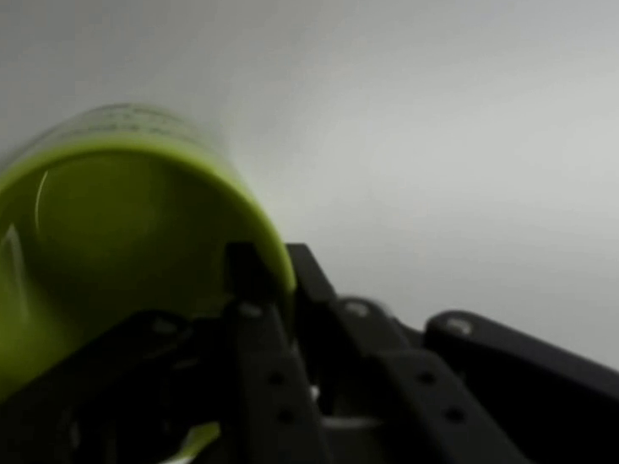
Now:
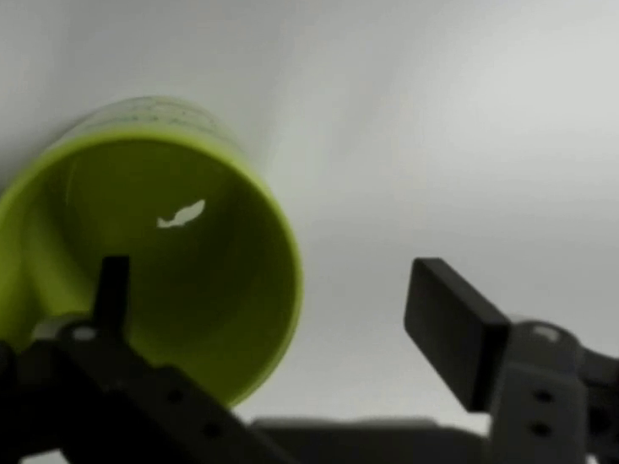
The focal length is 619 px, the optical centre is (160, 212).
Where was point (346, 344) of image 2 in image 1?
out of view
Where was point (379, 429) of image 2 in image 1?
on the gripper
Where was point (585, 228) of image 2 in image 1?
out of view
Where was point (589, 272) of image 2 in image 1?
out of view
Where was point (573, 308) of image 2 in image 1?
out of view
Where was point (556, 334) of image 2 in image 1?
on the gripper
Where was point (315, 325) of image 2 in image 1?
out of view
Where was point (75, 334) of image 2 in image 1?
on the gripper
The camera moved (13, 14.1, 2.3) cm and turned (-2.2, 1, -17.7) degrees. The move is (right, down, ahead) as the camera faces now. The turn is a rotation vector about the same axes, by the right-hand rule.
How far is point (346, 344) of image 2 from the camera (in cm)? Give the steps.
In image 1: out of view, so can't triangulate
Estimated depth ≈ 26.8 cm
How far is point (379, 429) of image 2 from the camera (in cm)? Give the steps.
In image 1: it moves with the camera, so can't triangulate
Estimated depth ≈ 9.6 cm
